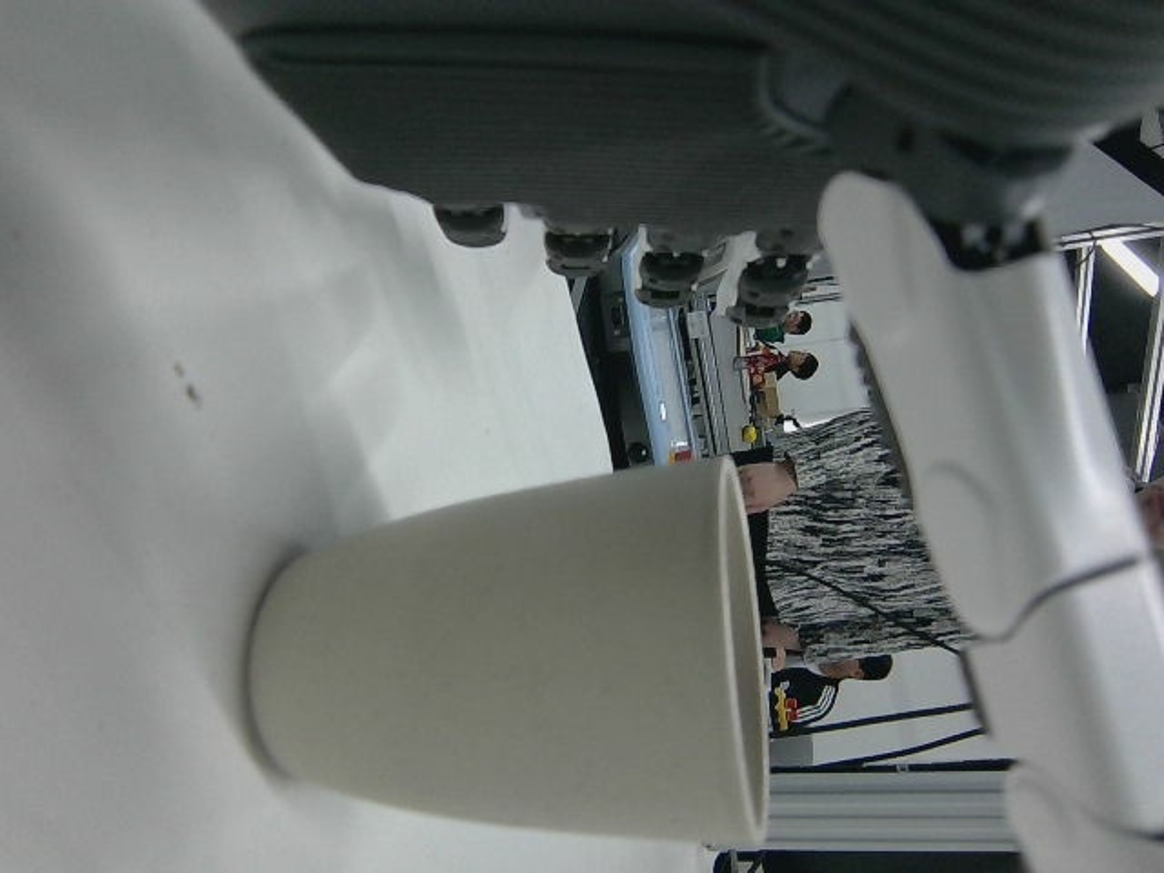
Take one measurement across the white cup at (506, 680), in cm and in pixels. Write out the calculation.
Physical span ≈ 6.7 cm
Edges: (493, 496), (517, 825)
Span in the image = √((517 − 493)² + (825 − 496)²) = 330 px
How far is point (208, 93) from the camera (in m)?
0.190
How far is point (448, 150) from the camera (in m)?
0.086
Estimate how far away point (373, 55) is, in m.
0.075
